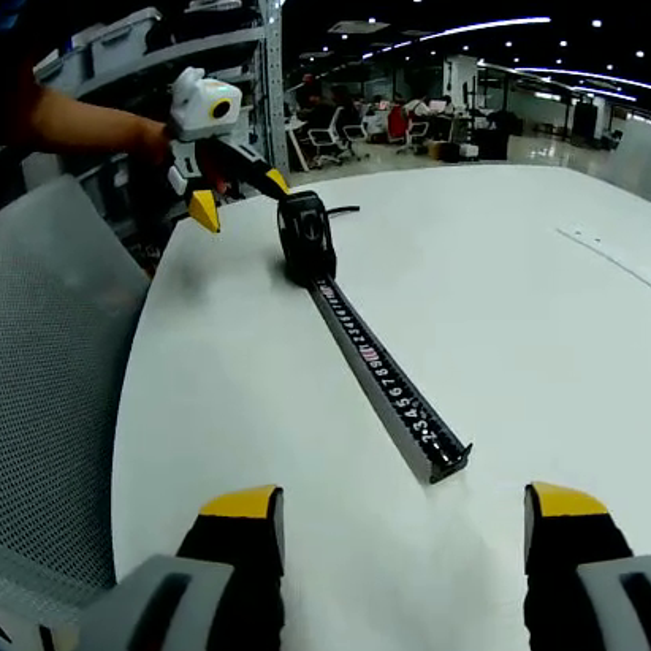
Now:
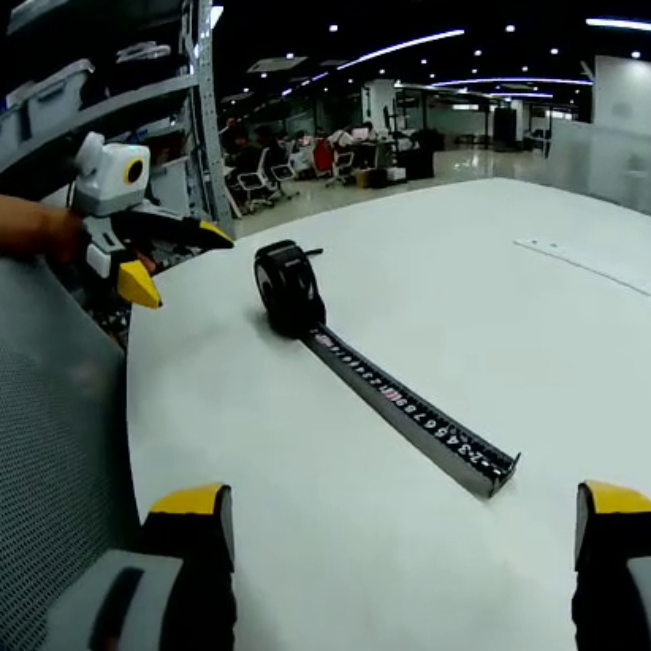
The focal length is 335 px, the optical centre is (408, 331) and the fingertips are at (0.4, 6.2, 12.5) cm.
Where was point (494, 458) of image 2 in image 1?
[446, 442]
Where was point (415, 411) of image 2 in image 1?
[386, 375]
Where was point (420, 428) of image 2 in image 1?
[383, 394]
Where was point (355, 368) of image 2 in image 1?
[345, 323]
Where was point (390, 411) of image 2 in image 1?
[362, 371]
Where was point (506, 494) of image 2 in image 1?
[451, 484]
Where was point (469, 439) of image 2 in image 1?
[428, 416]
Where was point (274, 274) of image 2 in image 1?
[290, 222]
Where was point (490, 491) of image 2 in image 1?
[431, 478]
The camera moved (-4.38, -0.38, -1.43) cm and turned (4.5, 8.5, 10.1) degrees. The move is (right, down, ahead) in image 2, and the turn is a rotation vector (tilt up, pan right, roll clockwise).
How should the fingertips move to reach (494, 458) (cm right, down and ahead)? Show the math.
Match in image 1: (446, 442)
Lens distortion: small
Without the rotation = (446, 442) rotated by (-4.5, -8.5, -10.1) degrees = (418, 466)
Disparity in x = 418 − 494 = -76 px
Pixels from centre = 418 − 408 = 10 px
Depth = (focal length × move right − pixels from centre × move ahead) / disparity = (335 × (-4.38) − 10 × (-1.43)) / (-76) = (-1467.3 − (-14.3)) / (-76) = -1453 / (-76) = 19.1 cm
Right of the camera ≈ 5.3 cm
Down from the camera ≈ 7.9 cm
Offset = (right, down, depth) − fingertips = (5.3, 7.9, 19.1) − (0.4, 6.2, 12.5) = (4.9, 1.7, 6.6) cm
Between the fingers? no
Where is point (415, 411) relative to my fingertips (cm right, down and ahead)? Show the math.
Match in image 1: (386, 375)
Lens distortion: small
Without the rotation = (386, 375) rotated by (-4.5, -8.5, -10.1) degrees = (346, 411)
Disparity in x = 346 − 415 = -69 px
Pixels from centre = 346 − 408 = -62 px
Depth = (focal length × move right − pixels from centre × move ahead) / disparity = (335 × (-4.38) − (-62) × (-1.43)) / (-69) = (-1467.3 − 88.66) / (-69) = -1555.96 / (-69) = 22.6 cm
Right of the camera = (x − centre x) × depth / focal length = (415 − 408) × 22.6 / 335 = 0.5 cm
Down from the camera = (y − centre y) × depth / focal length = (411 − 331) × 22.6 / 335 = 5.4 cm
Offset = (right, down, depth) − fingertips = (0.5, 5.4, 22.6) − (0.4, 6.2, 12.5) = (0.1, -0.8, 10.1) cm
Between the fingers? no
